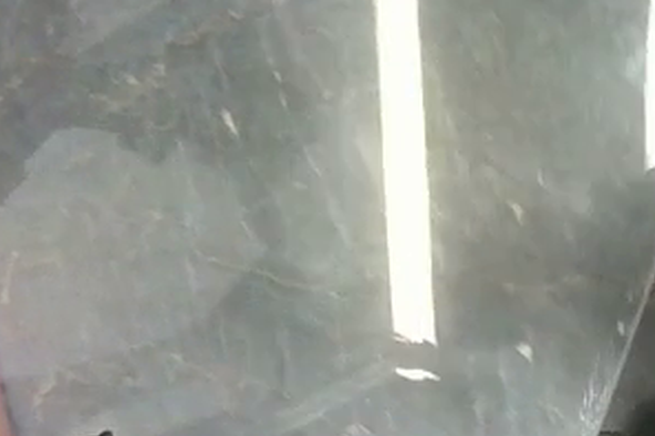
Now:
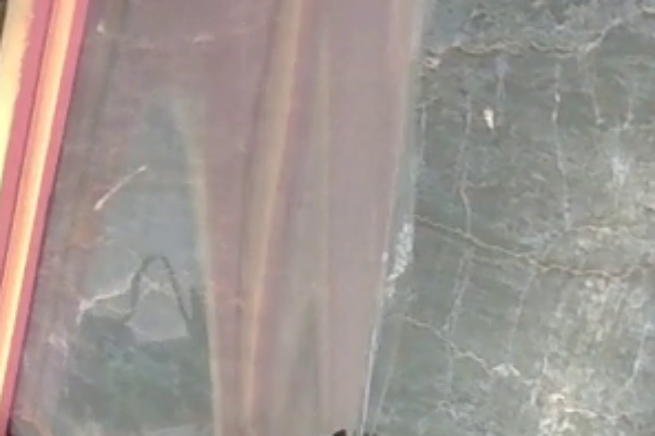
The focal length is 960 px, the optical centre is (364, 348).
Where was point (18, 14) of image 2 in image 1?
out of view
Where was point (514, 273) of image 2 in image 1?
[321, 311]
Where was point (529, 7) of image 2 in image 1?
out of view
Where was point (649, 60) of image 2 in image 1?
out of view
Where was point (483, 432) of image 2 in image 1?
out of view
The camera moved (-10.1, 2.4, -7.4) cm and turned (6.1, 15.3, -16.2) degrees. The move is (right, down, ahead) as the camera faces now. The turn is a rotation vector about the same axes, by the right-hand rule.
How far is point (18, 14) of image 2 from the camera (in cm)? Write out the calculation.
Match in image 1: out of view, so can't triangulate
Estimated depth ≈ 36.2 cm
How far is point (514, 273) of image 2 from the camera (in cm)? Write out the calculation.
Match in image 1: (321, 311)
Lens distortion: small
With the camera's turn undone = (321, 311) rotated by (-6.1, -15.3, 16.2) degrees = (56, 365)
Parallax in x = 56 − 514 = -458 px
Pixels from centre = 56 − 364 = -308 px
Depth = (focal length × move right − pixels from centre × move ahead) ÷ parallax = (960 × (-10.1) − (-308) × (-7.4)) ÷ (-458) = (-9696 − 2279.2) ÷ (-458) = -11975.2 ÷ (-458) = 26.1 cm
